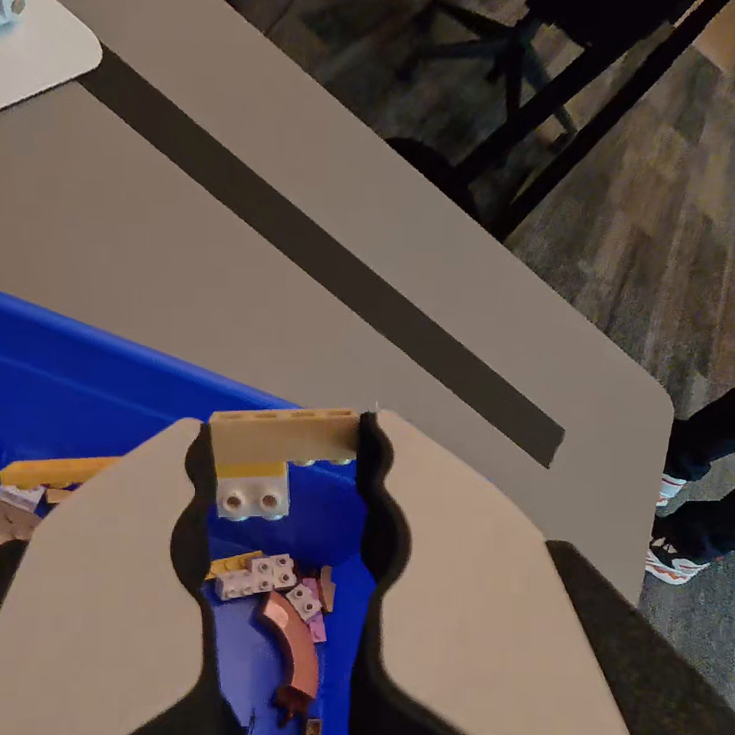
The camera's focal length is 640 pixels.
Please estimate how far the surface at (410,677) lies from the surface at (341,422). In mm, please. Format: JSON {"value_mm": 72}
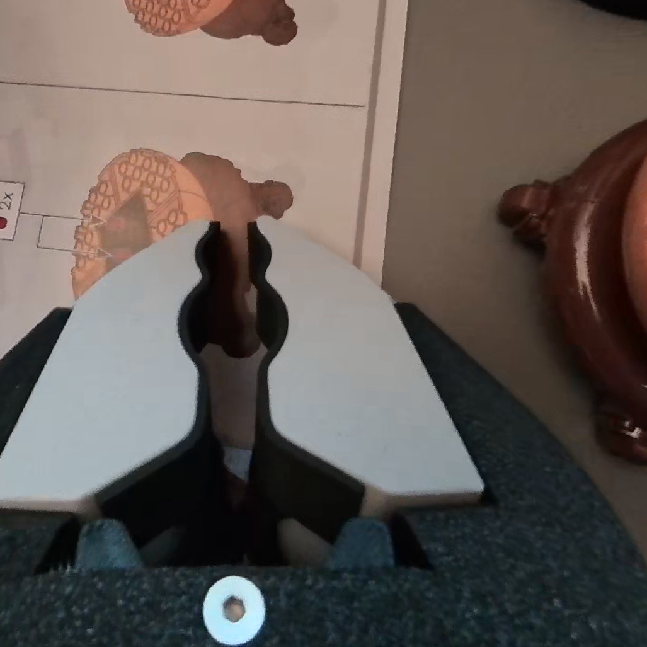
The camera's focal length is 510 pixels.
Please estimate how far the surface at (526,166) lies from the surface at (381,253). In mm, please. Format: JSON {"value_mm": 47}
